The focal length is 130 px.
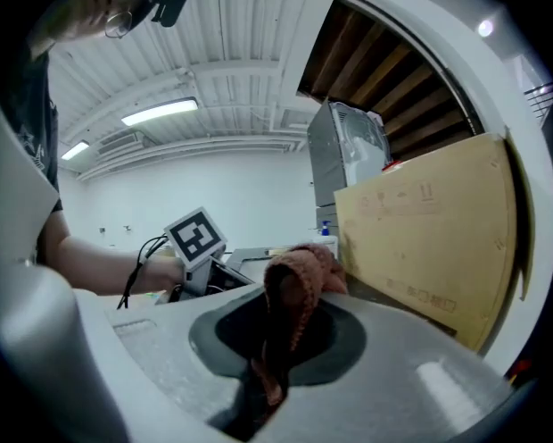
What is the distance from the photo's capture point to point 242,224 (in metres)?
2.590

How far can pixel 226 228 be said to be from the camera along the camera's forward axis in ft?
8.367

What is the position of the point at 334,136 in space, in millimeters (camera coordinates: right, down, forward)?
(421, -623, 845)

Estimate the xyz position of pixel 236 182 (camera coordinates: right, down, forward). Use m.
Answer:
(-0.800, -0.781, 2.605)

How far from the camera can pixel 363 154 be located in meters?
0.794

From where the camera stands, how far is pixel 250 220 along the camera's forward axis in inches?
102.85

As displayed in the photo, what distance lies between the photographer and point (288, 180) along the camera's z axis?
9.021 feet

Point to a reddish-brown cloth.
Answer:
(297, 274)

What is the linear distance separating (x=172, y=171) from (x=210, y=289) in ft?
10.943

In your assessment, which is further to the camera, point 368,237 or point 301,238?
point 301,238

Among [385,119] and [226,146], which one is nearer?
[385,119]

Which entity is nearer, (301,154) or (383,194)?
(383,194)

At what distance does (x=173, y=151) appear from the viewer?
2.155 meters

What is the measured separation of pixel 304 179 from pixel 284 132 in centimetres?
105.5

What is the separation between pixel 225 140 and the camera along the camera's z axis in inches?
87.51

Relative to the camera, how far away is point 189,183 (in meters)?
2.477

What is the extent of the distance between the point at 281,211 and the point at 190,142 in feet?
7.354

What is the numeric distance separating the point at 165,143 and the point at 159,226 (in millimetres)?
1877
